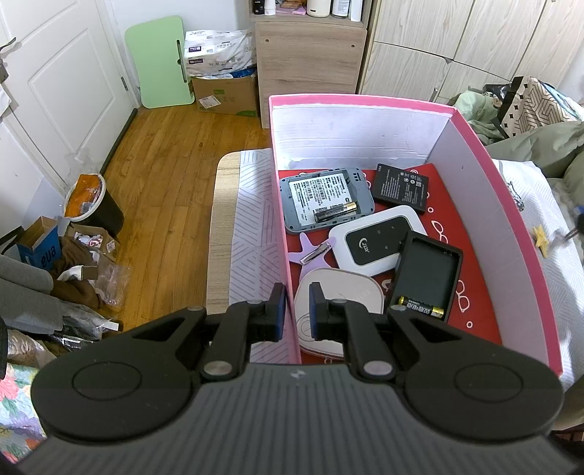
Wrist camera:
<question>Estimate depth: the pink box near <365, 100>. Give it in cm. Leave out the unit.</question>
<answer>23.9</answer>
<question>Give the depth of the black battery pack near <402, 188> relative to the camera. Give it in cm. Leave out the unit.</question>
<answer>28.8</answer>
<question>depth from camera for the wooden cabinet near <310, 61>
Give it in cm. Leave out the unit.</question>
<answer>103.0</answer>
